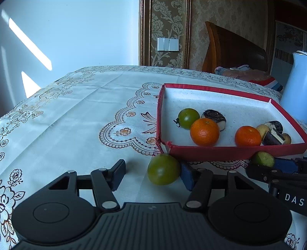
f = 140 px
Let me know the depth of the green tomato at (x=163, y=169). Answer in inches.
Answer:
5.2 inches
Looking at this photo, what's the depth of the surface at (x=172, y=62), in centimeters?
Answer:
94.7 centimeters
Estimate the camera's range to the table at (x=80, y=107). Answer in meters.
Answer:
0.283 meters
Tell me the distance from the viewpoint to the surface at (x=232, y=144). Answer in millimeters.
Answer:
199 millimeters
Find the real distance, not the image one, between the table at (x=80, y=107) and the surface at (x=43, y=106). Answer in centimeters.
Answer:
13.4 centimeters
